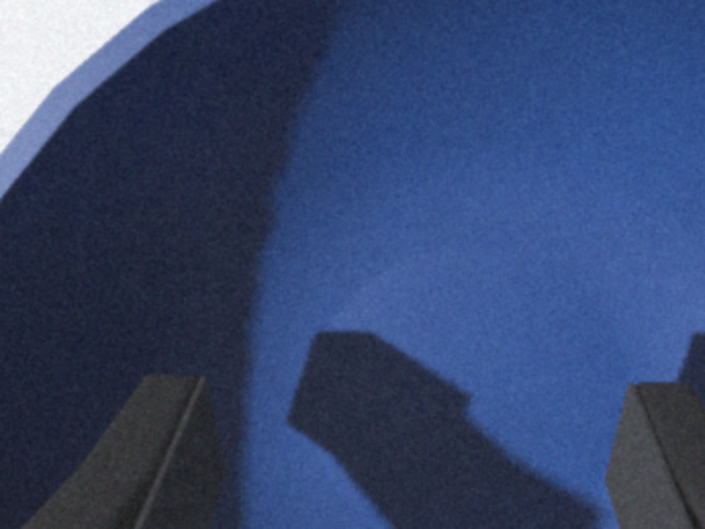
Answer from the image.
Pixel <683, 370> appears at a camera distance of five inches.
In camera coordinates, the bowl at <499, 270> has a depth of five inches.
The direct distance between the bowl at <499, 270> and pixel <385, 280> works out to one inch.
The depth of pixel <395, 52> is four inches.
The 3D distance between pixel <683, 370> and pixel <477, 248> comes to two inches.
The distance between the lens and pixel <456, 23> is four inches.
